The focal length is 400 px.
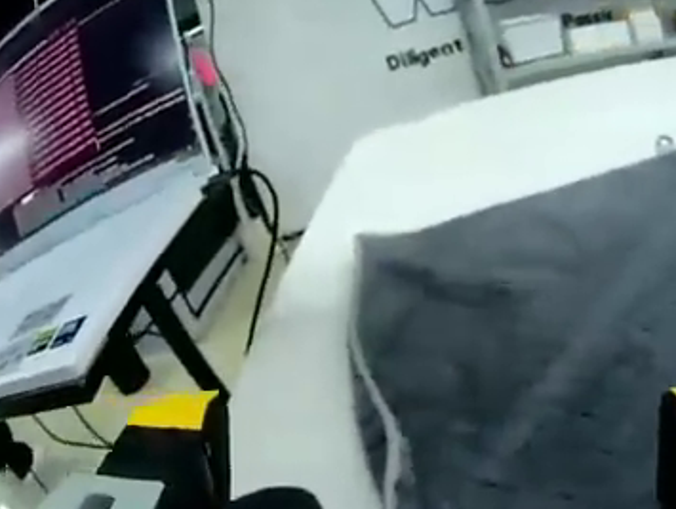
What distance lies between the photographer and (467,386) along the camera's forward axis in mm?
194

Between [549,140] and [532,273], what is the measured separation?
33.8 cm

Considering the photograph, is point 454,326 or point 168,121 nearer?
point 454,326

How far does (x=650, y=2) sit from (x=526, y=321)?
3026mm

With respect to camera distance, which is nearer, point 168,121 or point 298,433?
point 298,433

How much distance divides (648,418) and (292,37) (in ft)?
8.924

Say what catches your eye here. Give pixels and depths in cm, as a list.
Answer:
- towel (642, 300): 18.2 cm

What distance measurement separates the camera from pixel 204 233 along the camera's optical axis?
7.724ft

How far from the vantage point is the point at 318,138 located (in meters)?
2.642

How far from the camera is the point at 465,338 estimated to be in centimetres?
22.8

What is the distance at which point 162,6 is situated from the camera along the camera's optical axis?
282mm

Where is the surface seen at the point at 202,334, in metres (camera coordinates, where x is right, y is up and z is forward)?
(-0.759, -0.438, 2.116)

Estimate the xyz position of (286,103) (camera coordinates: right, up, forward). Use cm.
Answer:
(-37.6, 97.8, 255.0)

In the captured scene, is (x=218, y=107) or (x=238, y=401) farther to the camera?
(x=218, y=107)

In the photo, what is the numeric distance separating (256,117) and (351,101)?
66.0 centimetres

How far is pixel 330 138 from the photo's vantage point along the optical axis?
103.85 inches

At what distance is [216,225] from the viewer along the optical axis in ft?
8.117

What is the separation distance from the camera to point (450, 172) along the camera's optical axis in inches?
20.31
